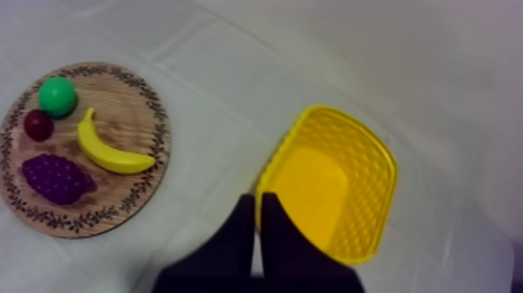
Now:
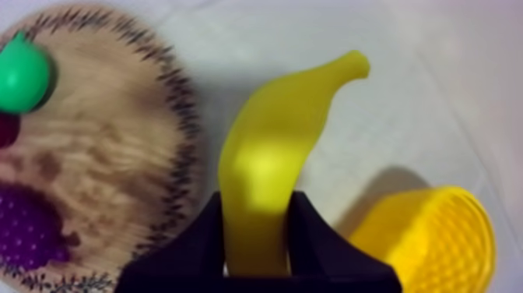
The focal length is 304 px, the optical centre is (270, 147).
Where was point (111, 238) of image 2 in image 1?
[117, 183]
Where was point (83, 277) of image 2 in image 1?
[96, 212]
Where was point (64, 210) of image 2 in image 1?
[86, 171]
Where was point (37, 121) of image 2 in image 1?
[65, 125]
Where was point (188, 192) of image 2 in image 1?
[163, 147]
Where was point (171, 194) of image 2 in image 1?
[153, 151]
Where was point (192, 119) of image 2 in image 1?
[161, 110]
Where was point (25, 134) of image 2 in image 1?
[56, 132]
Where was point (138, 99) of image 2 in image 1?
[129, 105]
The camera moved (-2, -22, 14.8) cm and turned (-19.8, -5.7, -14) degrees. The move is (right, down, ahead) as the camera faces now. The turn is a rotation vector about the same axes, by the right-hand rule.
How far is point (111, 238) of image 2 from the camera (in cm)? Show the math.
In image 1: (117, 183)
Lens distortion: too large to triangulate
Depth ≈ 24.7 cm
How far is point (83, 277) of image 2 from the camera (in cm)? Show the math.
In image 1: (96, 212)
Lens distortion: too large to triangulate
Depth ≈ 23.2 cm
